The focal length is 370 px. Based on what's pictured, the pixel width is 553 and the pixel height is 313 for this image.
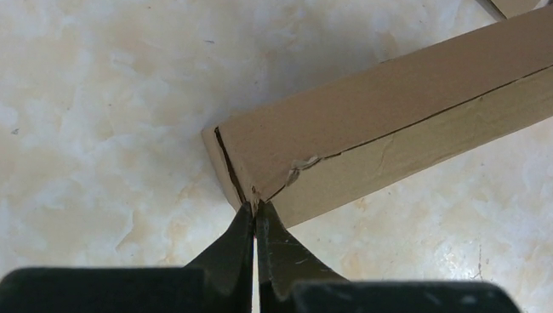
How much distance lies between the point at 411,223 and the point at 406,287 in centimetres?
26.5

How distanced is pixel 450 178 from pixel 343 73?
4.61 inches

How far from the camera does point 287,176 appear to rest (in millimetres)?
141

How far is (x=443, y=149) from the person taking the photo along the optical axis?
0.575 ft

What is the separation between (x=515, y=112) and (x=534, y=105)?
10 mm

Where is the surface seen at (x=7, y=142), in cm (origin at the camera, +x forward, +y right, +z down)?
(21.0, -16.1, -0.8)

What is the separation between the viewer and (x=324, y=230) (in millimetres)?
264

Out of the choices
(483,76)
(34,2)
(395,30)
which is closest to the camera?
(483,76)

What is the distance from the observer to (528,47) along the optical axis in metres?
0.17

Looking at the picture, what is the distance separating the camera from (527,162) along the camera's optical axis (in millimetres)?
303

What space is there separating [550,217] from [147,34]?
344 millimetres

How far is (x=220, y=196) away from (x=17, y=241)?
5.01 inches

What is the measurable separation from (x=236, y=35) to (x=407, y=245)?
19.7 centimetres

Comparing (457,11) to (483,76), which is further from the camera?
(457,11)

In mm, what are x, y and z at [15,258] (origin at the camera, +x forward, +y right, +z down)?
(215, -160, 62)

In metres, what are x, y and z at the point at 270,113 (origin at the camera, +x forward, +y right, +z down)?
(0.172, -0.003, -0.020)

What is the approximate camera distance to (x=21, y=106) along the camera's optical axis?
8.28 inches

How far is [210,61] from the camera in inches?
9.30

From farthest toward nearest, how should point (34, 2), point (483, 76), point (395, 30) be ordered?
point (395, 30) → point (34, 2) → point (483, 76)

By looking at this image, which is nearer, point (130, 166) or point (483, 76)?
point (483, 76)

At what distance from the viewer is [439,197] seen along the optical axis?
0.28m

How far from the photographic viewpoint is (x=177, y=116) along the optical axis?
0.23 m
